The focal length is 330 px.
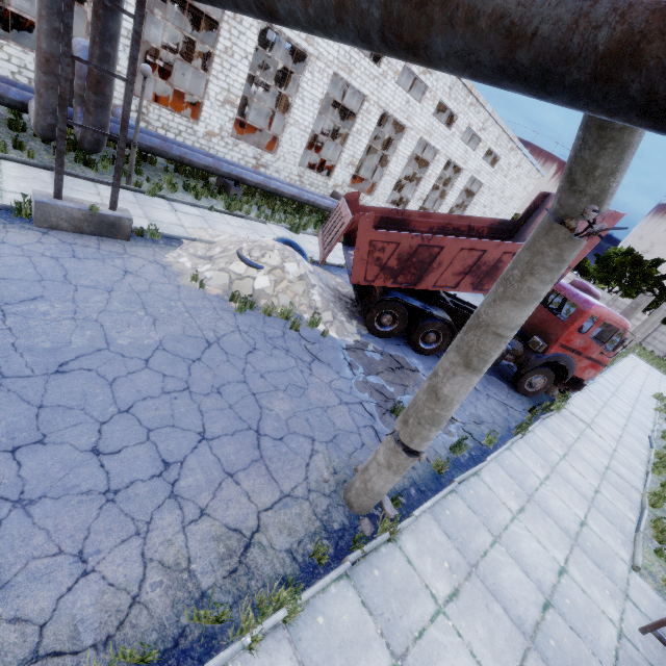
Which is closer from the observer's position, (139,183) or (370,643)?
(370,643)

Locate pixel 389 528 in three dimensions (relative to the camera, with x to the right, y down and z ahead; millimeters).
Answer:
(814, 2802, 4781)

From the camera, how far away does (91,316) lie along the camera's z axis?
5.72m

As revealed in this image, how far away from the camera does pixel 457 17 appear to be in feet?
5.49

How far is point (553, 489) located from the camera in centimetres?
784

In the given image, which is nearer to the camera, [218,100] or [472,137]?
[218,100]

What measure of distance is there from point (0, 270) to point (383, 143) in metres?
45.0

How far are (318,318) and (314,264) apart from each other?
15.8 feet

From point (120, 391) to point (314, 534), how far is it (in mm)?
3403

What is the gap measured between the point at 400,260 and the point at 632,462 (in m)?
10.9

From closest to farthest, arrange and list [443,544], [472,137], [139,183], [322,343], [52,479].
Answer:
[52,479] < [443,544] < [322,343] < [139,183] < [472,137]

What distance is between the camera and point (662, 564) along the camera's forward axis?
24.3ft

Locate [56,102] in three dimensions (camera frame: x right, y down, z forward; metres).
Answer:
(-6.73, -5.61, 8.11)

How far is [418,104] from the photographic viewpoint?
2270 centimetres

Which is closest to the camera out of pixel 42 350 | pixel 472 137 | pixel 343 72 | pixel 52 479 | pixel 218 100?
pixel 52 479

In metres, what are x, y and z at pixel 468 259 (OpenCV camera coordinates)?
(3.56, -1.92, 8.73)

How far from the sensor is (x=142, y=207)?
1010 cm

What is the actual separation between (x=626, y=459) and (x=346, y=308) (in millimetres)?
10891

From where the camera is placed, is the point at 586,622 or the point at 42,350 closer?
the point at 42,350

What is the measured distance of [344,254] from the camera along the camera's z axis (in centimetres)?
1065

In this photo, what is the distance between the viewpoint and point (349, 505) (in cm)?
497

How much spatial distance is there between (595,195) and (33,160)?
1305cm

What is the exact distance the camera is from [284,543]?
416cm
